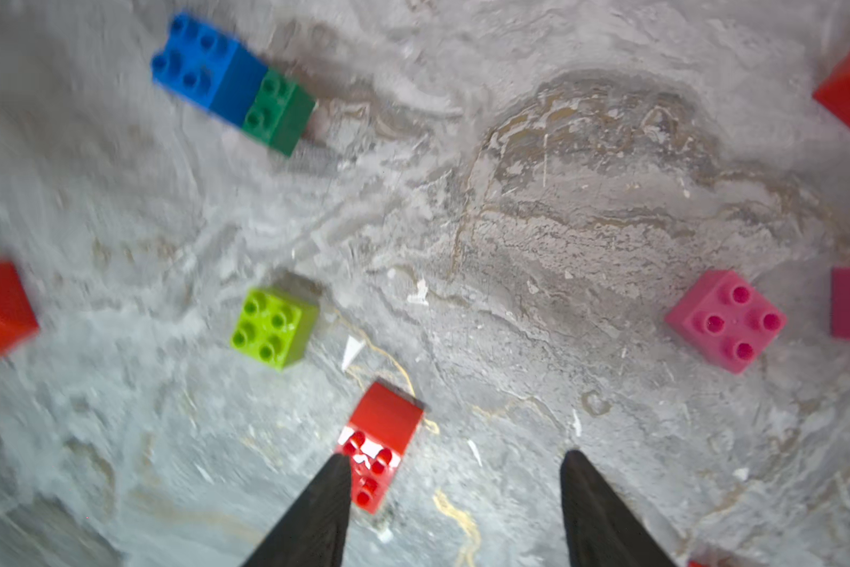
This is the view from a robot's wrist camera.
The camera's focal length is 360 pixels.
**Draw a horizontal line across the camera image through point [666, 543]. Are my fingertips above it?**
Yes

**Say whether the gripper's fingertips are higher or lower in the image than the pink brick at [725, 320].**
Lower

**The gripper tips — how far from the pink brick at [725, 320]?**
Around 138 mm

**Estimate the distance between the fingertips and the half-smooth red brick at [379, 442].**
Around 93 mm

